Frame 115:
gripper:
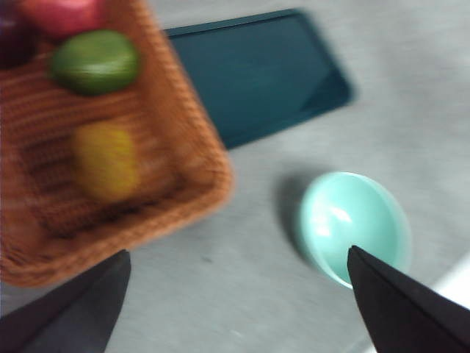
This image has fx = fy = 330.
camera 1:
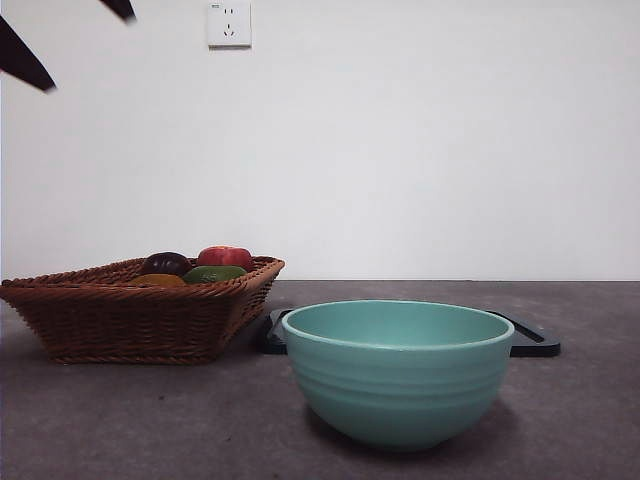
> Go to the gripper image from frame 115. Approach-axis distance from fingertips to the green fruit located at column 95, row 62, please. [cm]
21.1
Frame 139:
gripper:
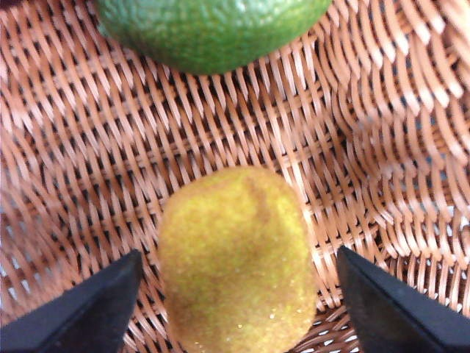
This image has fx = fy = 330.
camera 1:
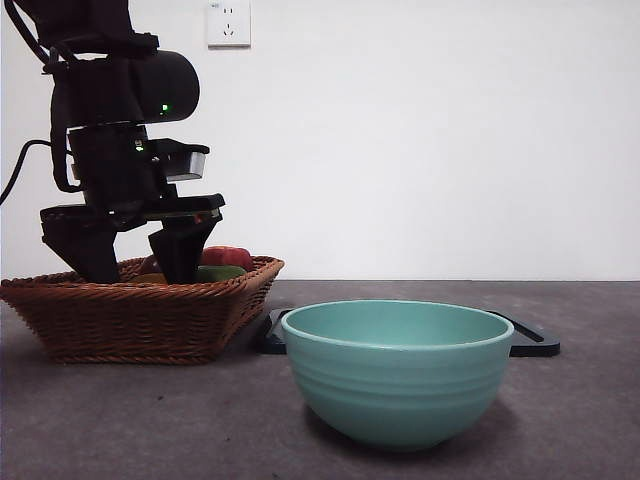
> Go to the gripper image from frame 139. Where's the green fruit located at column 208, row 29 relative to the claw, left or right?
left
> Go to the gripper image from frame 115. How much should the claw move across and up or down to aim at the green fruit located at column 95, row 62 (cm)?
13.0 to the left, 6.2 up
